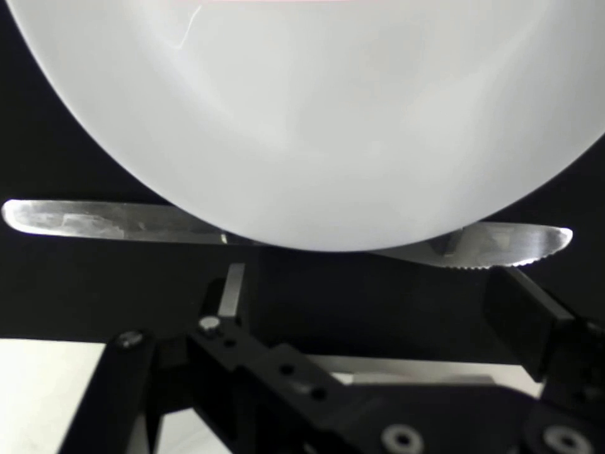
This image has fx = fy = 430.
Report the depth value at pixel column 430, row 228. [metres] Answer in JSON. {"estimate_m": 0.149}
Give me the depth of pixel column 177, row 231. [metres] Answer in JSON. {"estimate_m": 0.161}
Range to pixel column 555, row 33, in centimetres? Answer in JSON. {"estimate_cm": 13.4}
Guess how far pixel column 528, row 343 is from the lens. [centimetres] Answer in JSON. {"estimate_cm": 13.5}
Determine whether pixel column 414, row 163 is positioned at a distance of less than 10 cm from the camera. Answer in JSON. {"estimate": false}
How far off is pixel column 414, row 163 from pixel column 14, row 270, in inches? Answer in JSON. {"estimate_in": 6.2}
